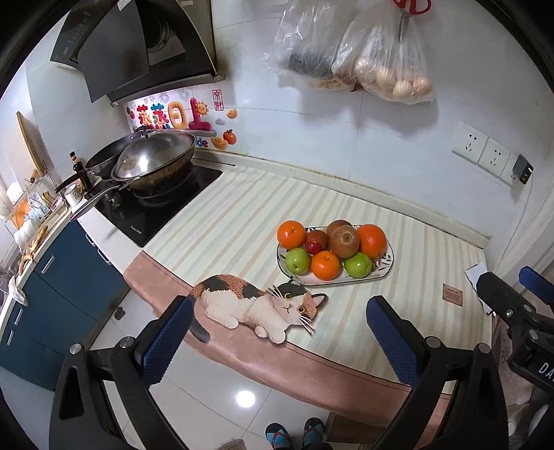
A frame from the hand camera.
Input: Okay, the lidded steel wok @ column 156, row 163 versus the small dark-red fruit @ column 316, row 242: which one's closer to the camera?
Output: The small dark-red fruit
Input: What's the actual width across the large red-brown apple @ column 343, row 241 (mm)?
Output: About 63 millimeters
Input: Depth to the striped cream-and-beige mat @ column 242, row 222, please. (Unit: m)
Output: About 0.577 meters
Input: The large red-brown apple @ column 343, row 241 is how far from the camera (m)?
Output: About 0.393 meters
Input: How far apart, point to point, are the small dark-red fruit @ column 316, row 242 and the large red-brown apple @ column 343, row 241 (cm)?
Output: About 6.6 centimeters
